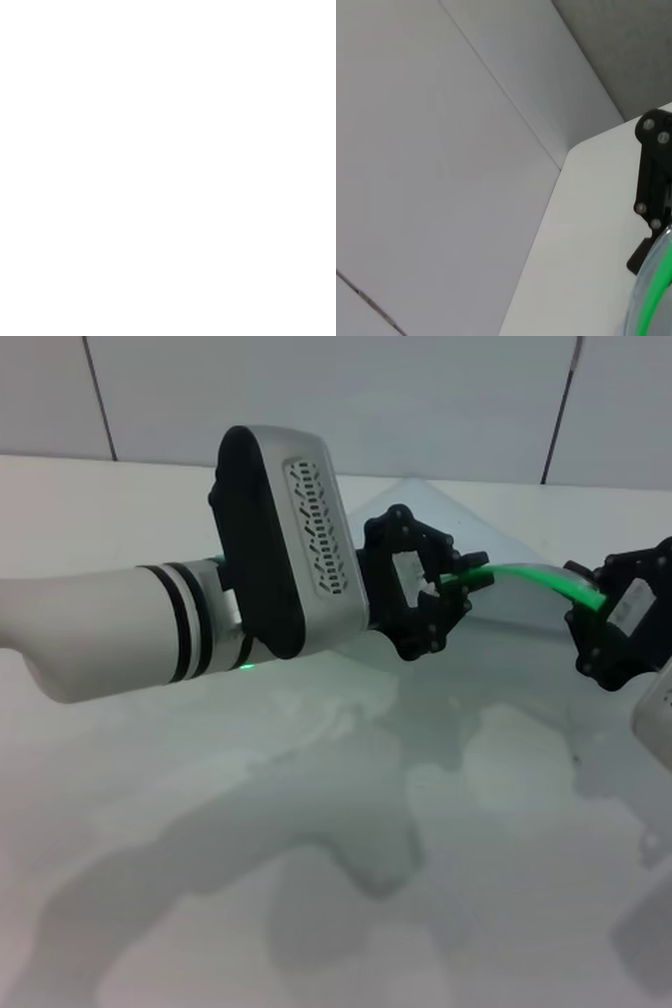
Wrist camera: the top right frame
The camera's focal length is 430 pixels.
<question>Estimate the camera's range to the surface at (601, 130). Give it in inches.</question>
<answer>Maybe 35.6 inches.</answer>
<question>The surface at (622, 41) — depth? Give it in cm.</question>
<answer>That's 87.4 centimetres.</answer>
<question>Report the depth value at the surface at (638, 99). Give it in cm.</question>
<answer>Roughly 94.6 centimetres from the viewpoint.</answer>
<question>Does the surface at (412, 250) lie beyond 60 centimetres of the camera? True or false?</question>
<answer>false</answer>
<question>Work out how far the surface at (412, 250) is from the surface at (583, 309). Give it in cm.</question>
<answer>Estimated: 17.9 centimetres.</answer>
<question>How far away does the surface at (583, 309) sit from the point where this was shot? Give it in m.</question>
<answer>Looks like 0.422 metres.</answer>
